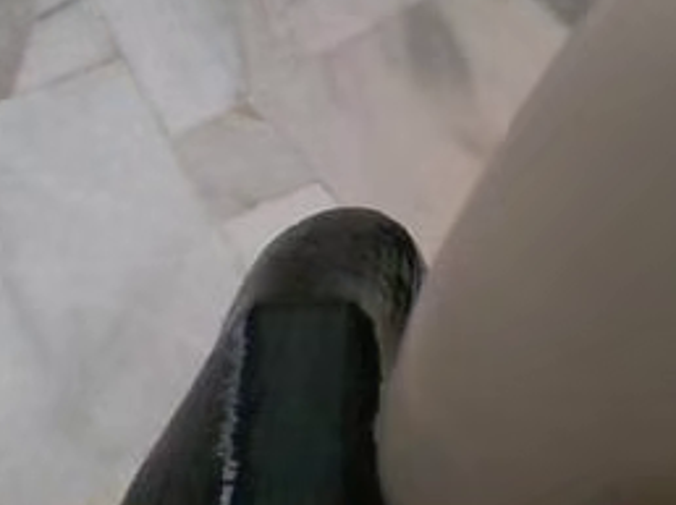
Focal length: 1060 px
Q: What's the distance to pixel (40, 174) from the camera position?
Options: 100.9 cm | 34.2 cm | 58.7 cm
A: 100.9 cm
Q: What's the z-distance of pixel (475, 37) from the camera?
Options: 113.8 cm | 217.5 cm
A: 113.8 cm
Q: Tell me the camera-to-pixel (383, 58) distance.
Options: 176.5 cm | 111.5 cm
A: 111.5 cm
